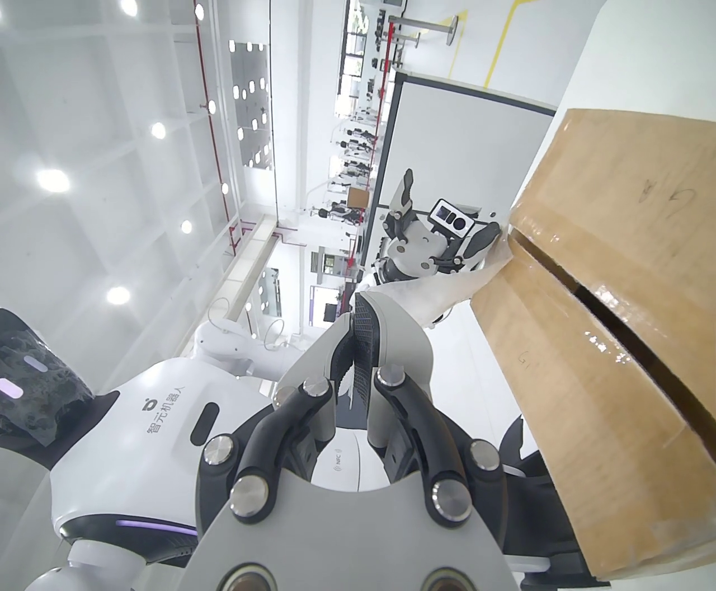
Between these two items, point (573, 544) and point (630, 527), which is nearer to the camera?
point (630, 527)

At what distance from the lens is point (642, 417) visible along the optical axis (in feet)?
0.52

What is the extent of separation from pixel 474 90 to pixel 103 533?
1.09 meters

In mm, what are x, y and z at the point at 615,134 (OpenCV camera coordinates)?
(204, -130, 202)

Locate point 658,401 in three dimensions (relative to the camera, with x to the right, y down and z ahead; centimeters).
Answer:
(17.7, 6.2, 15.1)

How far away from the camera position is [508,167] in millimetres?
829

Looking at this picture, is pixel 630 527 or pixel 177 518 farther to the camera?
pixel 177 518

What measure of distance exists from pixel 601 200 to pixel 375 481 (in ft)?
1.56

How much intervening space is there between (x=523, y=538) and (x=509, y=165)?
3.184 feet

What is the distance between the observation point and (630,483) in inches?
6.06

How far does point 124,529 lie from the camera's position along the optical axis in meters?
0.30

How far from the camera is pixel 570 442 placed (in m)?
0.20

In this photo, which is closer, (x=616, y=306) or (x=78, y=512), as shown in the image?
(x=616, y=306)

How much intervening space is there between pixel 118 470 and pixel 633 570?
50.2 cm

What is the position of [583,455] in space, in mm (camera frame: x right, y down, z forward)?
(160, 114, 189)

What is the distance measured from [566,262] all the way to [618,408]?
117 millimetres

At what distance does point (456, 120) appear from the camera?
74.2 centimetres

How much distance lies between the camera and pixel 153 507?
309mm

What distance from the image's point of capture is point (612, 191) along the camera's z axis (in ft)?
0.65

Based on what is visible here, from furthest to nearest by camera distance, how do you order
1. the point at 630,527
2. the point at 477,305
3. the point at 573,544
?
1. the point at 573,544
2. the point at 477,305
3. the point at 630,527

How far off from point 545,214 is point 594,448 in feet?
0.68

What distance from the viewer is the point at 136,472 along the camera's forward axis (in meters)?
0.32

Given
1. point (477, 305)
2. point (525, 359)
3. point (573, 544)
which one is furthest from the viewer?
point (573, 544)
